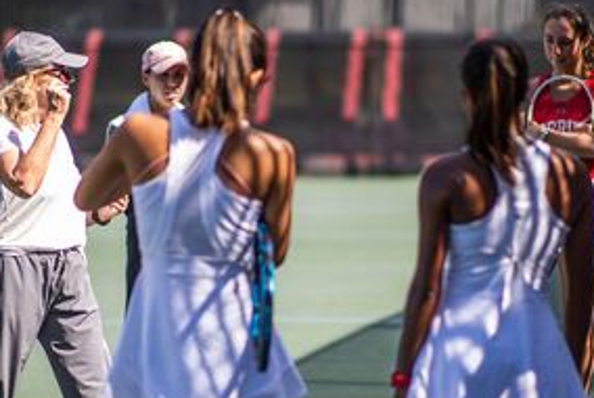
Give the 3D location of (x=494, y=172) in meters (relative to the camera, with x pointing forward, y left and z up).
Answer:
(10.62, -0.54, 0.07)

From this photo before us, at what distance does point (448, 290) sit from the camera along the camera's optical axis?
34.9 feet

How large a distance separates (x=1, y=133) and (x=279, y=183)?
381 centimetres

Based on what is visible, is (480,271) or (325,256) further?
(325,256)

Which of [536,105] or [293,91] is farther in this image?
[293,91]

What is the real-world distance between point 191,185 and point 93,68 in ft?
158

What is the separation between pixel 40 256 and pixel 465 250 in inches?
190

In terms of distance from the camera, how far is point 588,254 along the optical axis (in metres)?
10.9

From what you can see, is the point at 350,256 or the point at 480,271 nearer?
the point at 480,271

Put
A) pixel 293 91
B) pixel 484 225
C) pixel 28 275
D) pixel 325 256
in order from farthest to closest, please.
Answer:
1. pixel 293 91
2. pixel 325 256
3. pixel 28 275
4. pixel 484 225

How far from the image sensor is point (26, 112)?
1485 cm

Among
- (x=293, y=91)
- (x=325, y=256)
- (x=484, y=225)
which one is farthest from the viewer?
(x=293, y=91)

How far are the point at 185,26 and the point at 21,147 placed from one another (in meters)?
45.0

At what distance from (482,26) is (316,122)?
292 centimetres

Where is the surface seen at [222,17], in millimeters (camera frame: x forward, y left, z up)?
(11063, 213, 519)

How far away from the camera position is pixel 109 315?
28.7m

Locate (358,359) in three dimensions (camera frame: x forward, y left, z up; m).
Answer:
(24.29, -0.39, -1.01)

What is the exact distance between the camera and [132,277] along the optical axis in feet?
54.4

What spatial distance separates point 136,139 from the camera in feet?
36.2

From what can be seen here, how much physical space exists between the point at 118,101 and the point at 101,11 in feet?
5.17

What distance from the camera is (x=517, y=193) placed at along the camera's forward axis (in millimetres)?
10623

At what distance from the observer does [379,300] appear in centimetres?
3015

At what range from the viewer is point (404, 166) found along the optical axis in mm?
58351
